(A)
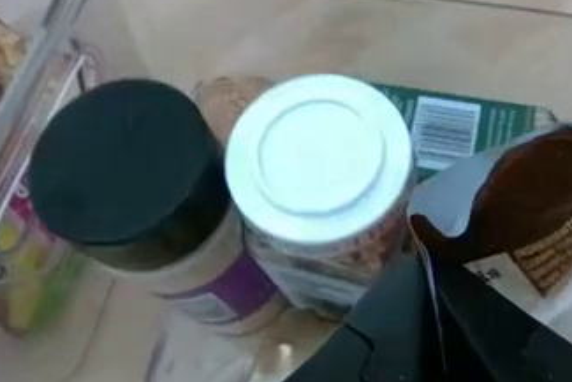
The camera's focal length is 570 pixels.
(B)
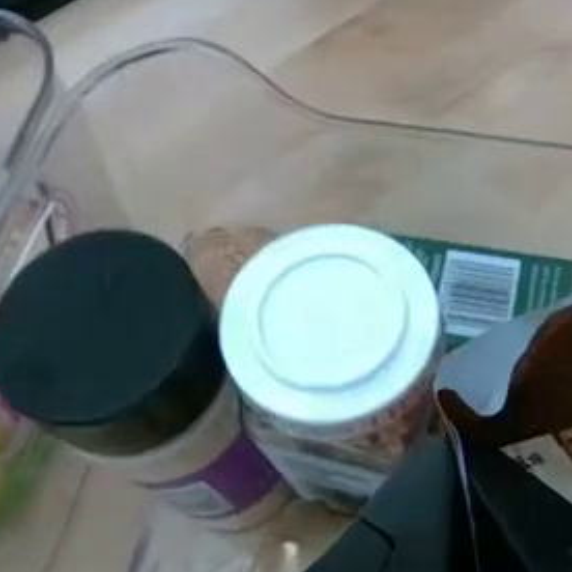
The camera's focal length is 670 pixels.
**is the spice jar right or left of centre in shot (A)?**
Left.

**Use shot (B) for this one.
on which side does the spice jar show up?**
Left.

